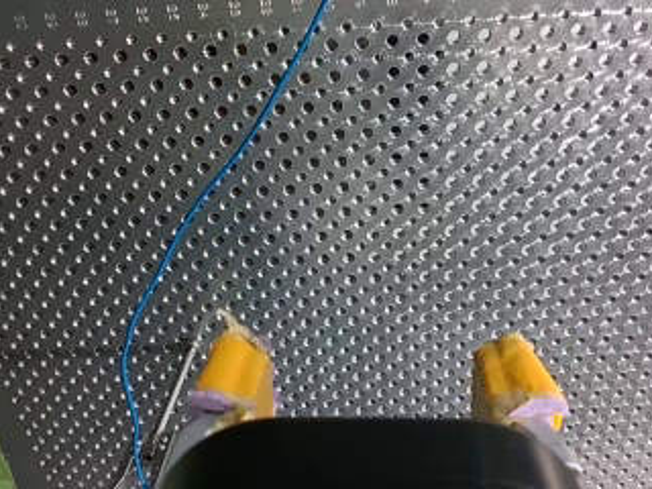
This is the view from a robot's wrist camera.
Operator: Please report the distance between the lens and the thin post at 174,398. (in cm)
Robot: The thin post at 174,398 sits about 47.2 centimetres away.
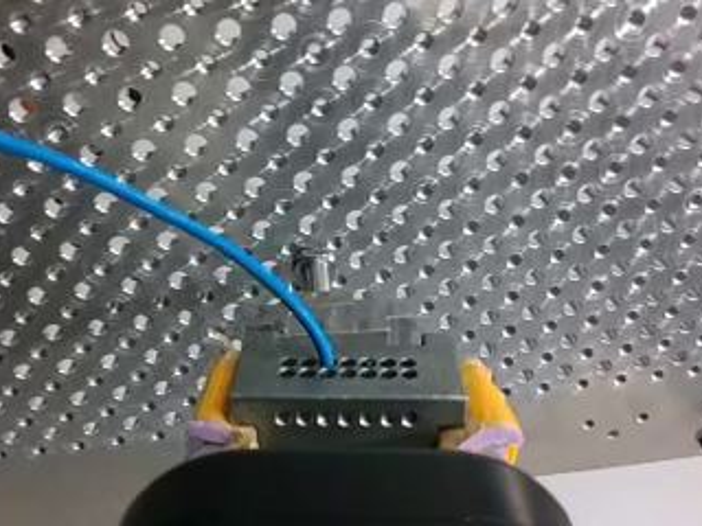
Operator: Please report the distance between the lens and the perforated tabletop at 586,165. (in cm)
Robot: The perforated tabletop at 586,165 sits about 28.1 centimetres away.
